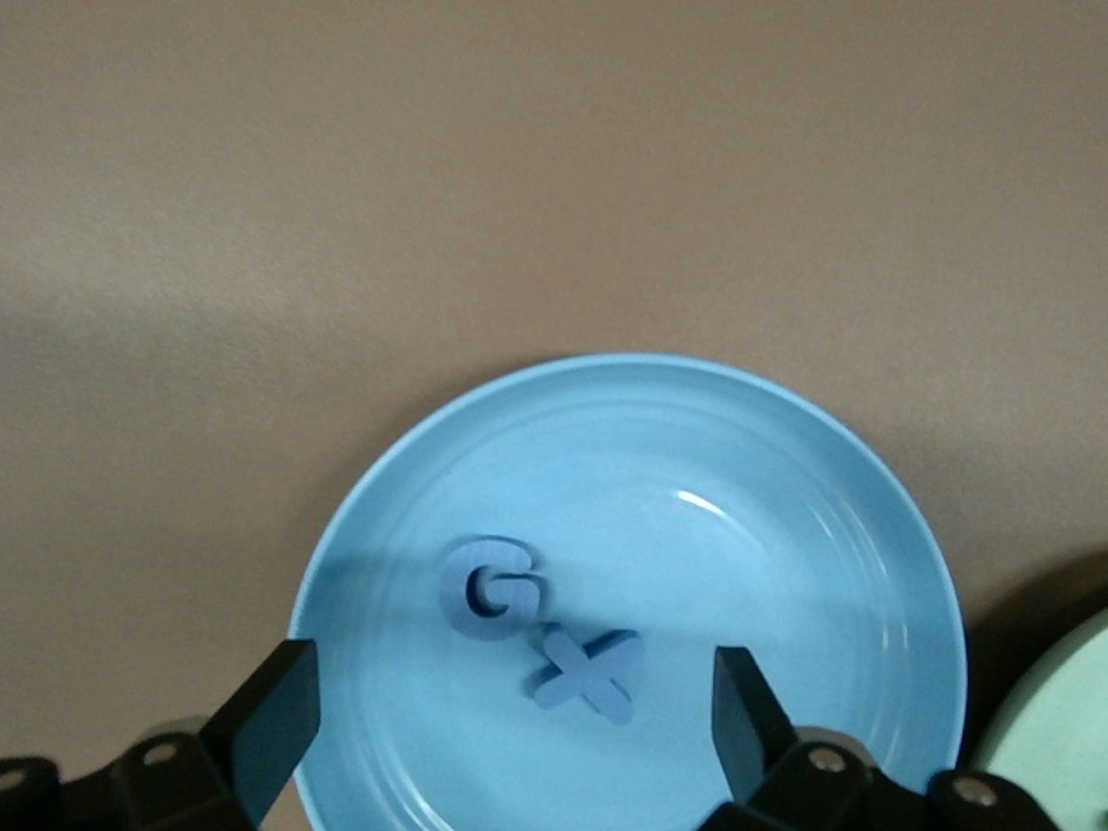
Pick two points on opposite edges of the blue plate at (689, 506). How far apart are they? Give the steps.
Real size ≈ 18.4 cm
Edge pixels: (300, 592), (953, 592)
Size in pixels = 953 - 300 = 653 px
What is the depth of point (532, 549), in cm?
21.0
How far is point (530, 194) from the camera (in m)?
0.208
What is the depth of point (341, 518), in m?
0.184
